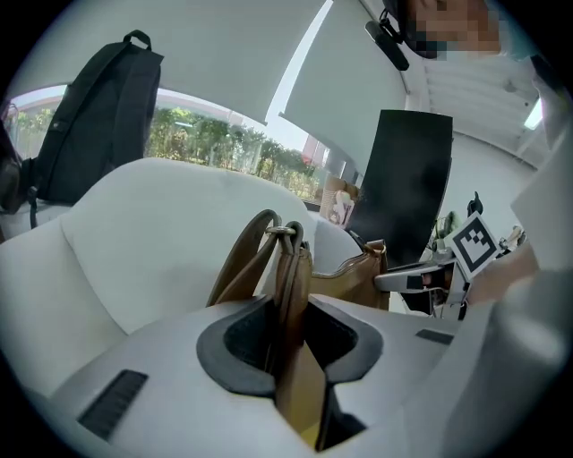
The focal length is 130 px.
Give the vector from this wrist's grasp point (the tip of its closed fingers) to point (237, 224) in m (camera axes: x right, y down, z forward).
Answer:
(-0.086, -0.059, 0.095)

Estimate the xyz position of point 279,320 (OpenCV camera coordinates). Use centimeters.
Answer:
(-0.5, 6.6, 8.4)

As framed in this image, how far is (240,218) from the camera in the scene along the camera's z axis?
211 mm

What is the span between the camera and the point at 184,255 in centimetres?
14.0

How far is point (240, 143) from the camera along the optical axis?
1.924 feet

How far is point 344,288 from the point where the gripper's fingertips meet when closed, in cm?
9.1

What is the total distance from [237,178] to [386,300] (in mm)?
333

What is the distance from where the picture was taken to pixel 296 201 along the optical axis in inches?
12.38

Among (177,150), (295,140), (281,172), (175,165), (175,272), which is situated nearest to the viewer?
(175,272)

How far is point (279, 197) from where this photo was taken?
281 mm

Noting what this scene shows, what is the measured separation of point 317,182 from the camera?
0.979 meters

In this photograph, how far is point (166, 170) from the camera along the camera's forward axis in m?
0.147

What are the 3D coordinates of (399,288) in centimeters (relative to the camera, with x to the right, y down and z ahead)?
(16.5, 9.0, 15.3)

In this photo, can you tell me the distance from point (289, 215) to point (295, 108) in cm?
54.3

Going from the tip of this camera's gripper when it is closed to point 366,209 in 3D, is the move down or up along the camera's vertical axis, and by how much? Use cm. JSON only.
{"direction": "up", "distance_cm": 13.6}

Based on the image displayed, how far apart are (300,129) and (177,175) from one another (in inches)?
23.59

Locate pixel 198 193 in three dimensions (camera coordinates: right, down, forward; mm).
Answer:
(-129, -49, 173)

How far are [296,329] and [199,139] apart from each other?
0.743 meters

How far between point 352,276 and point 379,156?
2.047ft

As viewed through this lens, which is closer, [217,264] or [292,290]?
[292,290]

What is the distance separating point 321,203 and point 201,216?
768 millimetres

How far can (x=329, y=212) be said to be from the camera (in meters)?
0.759

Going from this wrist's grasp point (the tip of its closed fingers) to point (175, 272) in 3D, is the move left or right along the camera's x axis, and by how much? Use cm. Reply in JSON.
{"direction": "left", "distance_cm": 13.9}

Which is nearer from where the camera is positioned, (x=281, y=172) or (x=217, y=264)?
(x=217, y=264)

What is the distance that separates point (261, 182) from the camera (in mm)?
262

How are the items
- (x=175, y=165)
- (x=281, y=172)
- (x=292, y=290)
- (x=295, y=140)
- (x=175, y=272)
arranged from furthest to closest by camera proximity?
(x=281, y=172) → (x=295, y=140) → (x=175, y=165) → (x=175, y=272) → (x=292, y=290)
